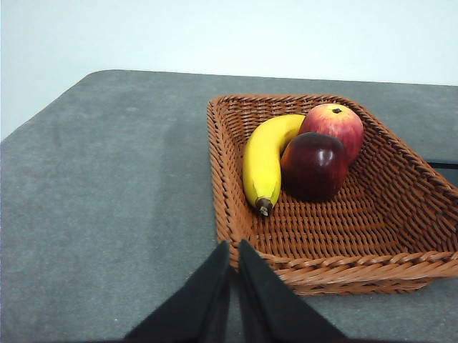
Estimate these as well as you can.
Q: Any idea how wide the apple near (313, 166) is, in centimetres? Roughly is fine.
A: 6 centimetres
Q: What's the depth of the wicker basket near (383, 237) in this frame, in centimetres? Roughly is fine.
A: 28 centimetres
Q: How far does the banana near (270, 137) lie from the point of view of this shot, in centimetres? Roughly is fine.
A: 35 centimetres
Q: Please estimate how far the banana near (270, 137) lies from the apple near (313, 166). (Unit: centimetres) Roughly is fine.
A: 7 centimetres
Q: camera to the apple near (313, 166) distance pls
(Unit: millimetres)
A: 296 millimetres
